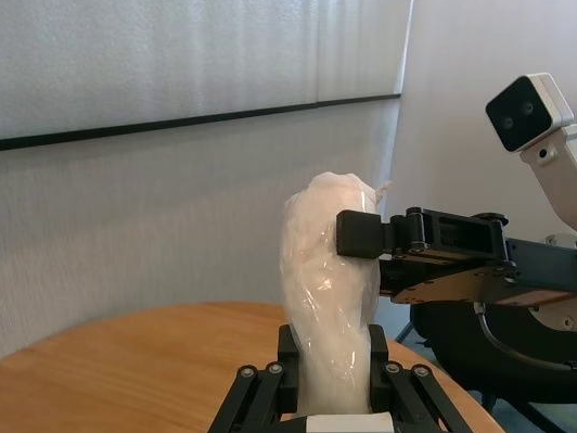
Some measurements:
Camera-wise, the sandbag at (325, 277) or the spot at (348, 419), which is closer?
the spot at (348, 419)
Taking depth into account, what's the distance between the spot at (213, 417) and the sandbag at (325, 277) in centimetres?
31.2 cm
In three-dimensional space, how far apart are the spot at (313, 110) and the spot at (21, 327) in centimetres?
64.1 cm
